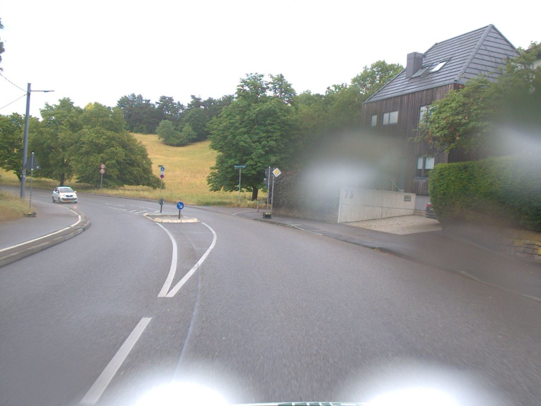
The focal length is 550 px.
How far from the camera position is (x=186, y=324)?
22.4 ft

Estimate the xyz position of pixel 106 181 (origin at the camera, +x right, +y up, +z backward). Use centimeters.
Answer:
(-2229, 280, -7520)

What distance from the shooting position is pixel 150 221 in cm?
3103

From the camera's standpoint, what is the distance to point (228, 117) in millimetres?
58489

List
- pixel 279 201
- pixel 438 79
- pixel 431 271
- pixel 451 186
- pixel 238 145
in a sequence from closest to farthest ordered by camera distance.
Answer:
pixel 431 271, pixel 451 186, pixel 438 79, pixel 279 201, pixel 238 145

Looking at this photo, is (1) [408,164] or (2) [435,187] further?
(1) [408,164]

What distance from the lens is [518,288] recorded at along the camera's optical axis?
969 centimetres

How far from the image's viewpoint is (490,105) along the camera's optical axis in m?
14.7

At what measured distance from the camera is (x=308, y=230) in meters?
25.5

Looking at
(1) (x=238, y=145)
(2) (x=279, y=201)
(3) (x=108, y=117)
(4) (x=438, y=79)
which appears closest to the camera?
(4) (x=438, y=79)

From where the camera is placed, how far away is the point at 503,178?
14.0 metres

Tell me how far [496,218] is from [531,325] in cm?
914

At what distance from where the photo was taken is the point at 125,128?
8035 cm

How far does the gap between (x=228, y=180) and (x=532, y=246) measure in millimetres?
45000

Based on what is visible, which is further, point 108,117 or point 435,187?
point 108,117

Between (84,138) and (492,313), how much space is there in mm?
76166

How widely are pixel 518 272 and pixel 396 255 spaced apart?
4312 millimetres

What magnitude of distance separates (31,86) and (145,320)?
40.0 metres

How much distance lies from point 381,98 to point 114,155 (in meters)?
48.6

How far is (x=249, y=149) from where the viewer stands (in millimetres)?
55233

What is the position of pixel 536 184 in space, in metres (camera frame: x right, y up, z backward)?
(6.38, 0.42, -12.83)

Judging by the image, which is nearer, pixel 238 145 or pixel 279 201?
pixel 279 201

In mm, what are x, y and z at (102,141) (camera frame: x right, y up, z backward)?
(-22949, 7997, -75808)
